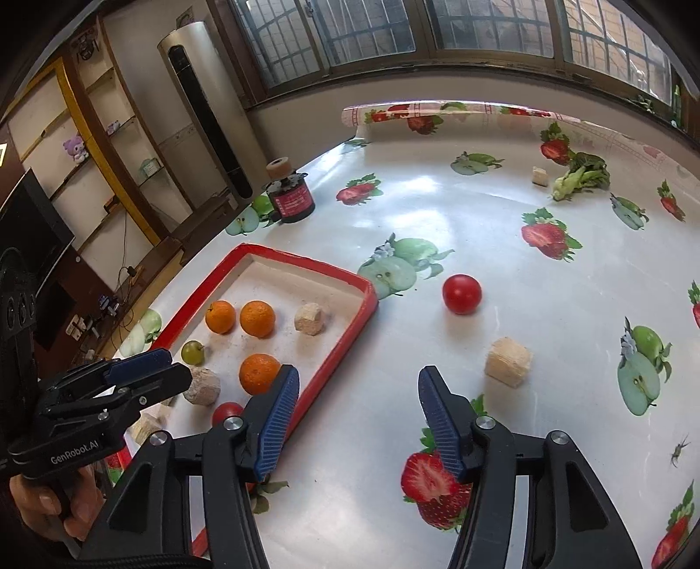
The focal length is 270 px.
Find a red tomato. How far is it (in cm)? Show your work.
Position in the image: (460, 291)
Endpoints: (462, 274), (462, 314)
Span in pixels = 314 - 274 = 40 px
Actual span: about 3.1 cm
Distance = focal length * actual span / span in pixels = 270 * 3.1 / 40 = 20.9 cm
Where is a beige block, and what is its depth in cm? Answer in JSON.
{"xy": [509, 360], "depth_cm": 15.3}
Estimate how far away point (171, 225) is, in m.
1.660
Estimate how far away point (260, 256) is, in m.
0.313
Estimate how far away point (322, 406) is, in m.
0.197
